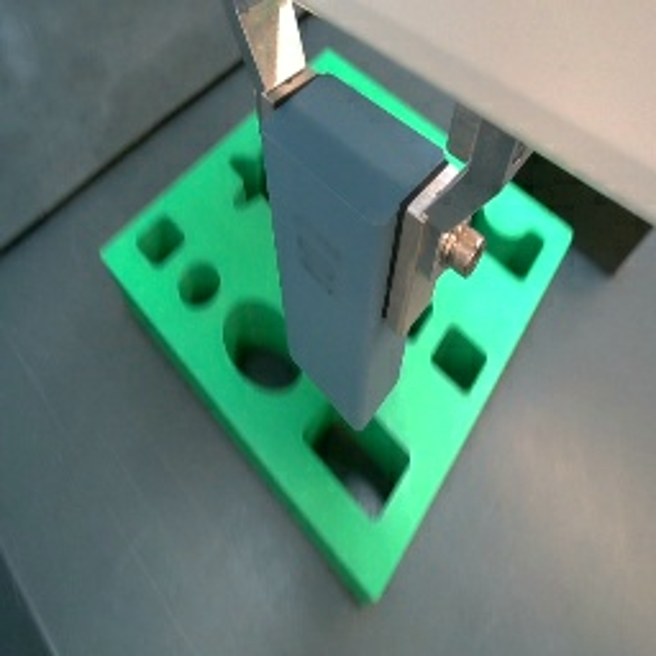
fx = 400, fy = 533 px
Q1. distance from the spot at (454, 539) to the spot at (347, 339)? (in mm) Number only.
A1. 155

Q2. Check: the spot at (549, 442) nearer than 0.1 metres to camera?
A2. no

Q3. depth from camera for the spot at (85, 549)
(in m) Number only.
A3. 0.242

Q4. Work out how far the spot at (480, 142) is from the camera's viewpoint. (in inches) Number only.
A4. 3.8

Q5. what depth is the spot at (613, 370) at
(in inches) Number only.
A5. 11.7

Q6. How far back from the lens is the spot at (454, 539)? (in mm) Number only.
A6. 249

